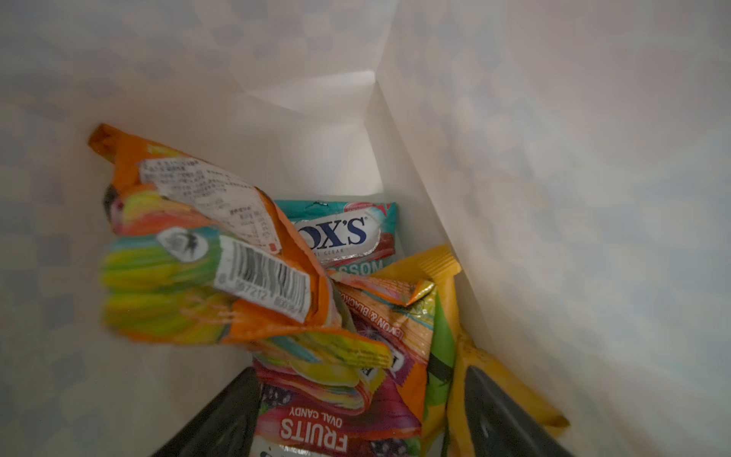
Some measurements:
> To pan the camera from the yellow packet at <442, 269> toward the crumpled barcode packet at <206, 277>, which way should it turn, right or left?
A) left
B) right
A
> Looking from the camera, on which side of the crumpled barcode packet at <206, 277> would you fail to find the teal packet at <347, 233>, left or right?
A) right
B) left
B
> Considering only the crumpled barcode packet at <206, 277> and the yellow packet at <442, 269>, is the crumpled barcode packet at <206, 277> in the foreground or the background?
A) the foreground
B) the background
A
